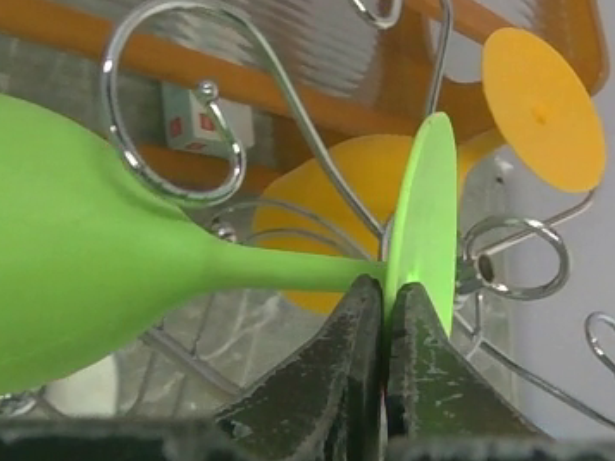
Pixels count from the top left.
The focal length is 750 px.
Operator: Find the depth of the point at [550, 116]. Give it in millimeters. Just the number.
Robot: 294
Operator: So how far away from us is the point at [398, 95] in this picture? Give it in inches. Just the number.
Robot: 22.2
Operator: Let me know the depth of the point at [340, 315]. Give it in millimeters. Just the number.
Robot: 122
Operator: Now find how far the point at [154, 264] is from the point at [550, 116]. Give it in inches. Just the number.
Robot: 7.6
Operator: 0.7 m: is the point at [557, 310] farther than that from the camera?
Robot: yes
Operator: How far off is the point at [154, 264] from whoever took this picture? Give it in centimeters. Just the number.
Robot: 16.5
